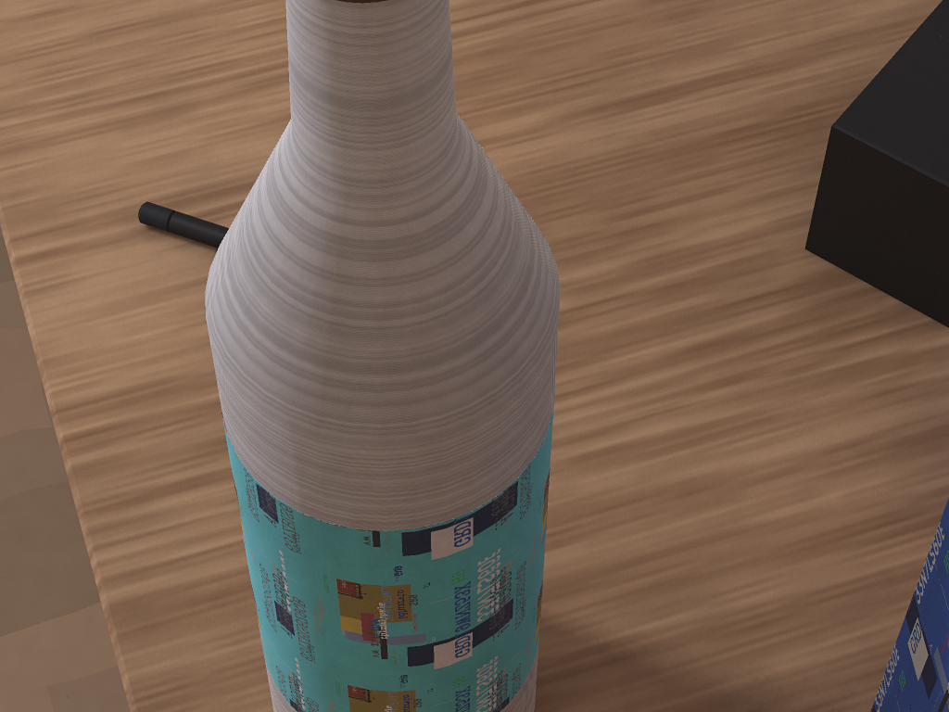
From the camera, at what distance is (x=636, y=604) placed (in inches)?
23.34

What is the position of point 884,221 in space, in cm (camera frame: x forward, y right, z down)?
(63.8, 13.1, -4.3)

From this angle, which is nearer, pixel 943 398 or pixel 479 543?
pixel 479 543

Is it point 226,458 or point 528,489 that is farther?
point 226,458

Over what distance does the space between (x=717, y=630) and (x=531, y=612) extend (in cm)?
10.0

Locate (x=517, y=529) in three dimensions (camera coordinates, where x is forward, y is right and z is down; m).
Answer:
(0.459, 0.010, 0.040)

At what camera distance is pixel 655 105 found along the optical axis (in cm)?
71.3

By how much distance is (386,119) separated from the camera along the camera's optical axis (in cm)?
36.2

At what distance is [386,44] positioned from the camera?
13.69 inches

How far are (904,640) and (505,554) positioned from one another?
93 millimetres

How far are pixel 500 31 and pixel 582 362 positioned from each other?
153mm

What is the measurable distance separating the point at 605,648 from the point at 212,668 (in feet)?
0.377

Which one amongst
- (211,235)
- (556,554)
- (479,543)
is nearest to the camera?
(479,543)

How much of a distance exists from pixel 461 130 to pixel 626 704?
240mm

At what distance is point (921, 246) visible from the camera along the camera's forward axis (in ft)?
2.084

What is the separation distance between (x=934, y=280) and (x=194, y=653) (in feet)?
0.861

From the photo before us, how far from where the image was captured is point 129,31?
734 mm

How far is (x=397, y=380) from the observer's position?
0.397 meters

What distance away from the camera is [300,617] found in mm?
478

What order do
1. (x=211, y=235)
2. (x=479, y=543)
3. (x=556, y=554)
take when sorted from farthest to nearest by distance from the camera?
(x=211, y=235), (x=556, y=554), (x=479, y=543)

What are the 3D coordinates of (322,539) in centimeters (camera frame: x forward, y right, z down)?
(44.0, -3.3, 4.0)

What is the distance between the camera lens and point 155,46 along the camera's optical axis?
2.394 feet

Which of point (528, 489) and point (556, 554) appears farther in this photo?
point (556, 554)
